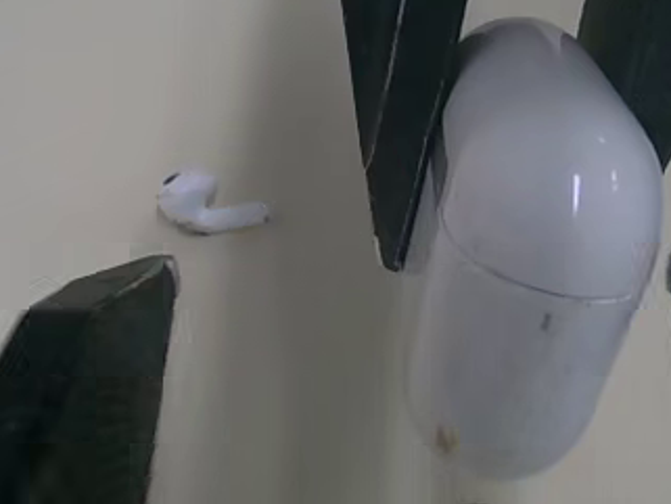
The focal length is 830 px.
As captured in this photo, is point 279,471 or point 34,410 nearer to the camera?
point 34,410

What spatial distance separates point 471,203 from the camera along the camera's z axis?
0.08m

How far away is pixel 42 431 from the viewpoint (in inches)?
2.57

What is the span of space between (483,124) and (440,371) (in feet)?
0.09

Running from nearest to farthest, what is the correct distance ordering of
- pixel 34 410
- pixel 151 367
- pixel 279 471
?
1. pixel 34 410
2. pixel 151 367
3. pixel 279 471

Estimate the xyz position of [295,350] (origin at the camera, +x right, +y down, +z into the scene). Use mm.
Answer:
(-10, 24, 205)

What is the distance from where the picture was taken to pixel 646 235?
81mm

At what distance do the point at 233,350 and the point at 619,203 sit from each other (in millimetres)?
141

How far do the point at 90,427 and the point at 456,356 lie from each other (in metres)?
0.04

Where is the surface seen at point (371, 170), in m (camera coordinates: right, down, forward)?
(0.004, -0.009, 0.095)

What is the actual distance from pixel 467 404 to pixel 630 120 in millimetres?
35

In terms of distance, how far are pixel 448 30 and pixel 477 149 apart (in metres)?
0.02

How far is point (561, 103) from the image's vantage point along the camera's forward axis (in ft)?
0.28

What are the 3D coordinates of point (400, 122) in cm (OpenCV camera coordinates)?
(0.7, -1.5, 9.3)

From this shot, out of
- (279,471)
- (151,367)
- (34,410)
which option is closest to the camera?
(34,410)

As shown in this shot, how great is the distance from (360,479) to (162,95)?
0.13 meters

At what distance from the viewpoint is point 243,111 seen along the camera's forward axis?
24.9 cm

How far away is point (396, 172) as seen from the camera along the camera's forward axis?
0.310 ft

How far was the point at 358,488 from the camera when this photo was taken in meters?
0.19

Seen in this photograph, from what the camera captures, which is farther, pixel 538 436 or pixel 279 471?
pixel 279 471

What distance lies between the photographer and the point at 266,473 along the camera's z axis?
0.19 meters

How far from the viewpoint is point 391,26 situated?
0.09m

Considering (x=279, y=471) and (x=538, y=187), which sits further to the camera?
(x=279, y=471)
